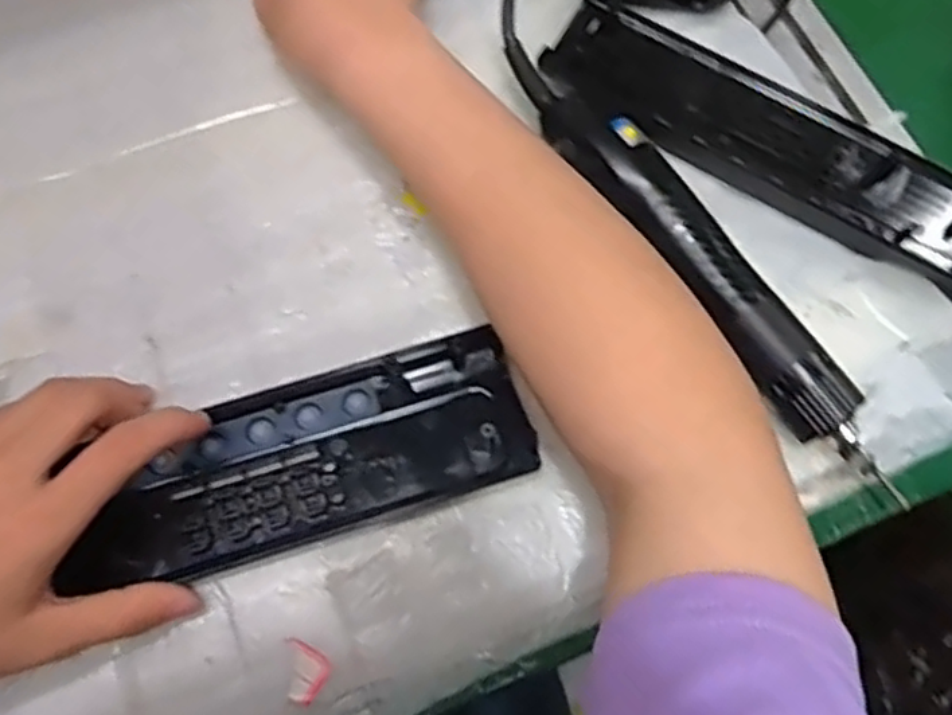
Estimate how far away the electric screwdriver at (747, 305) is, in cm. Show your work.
Opposite edges: (575, 118), (903, 508)
Real span parallel to the image plane ≈ 23.5 cm
Span in the image = sqrt((903 - 575)^2 + (508 - 118)^2) = 510 px
Focal length ≈ 840 px
Depth = focal length * real span / span in the image = 840 * 23.5 / 510 = 38.7 cm
